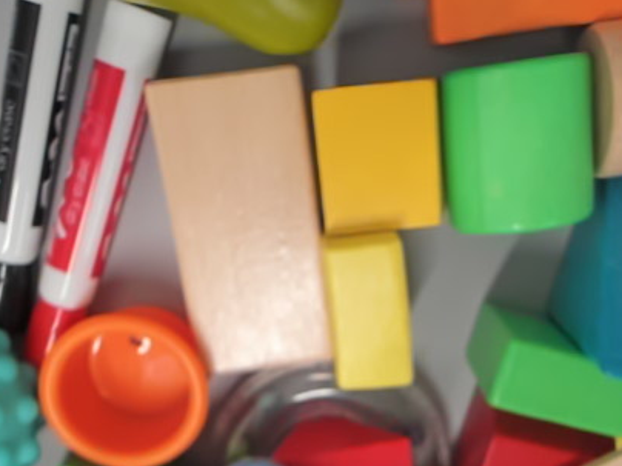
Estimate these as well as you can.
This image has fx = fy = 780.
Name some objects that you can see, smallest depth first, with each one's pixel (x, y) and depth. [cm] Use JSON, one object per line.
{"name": "green wooden block", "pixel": [518, 136], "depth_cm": 21.3}
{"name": "yellow wooden block", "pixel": [377, 145], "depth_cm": 21.9}
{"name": "yellow wooden block", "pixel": [365, 276], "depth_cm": 22.1}
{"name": "natural wooden block", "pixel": [237, 169], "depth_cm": 23.1}

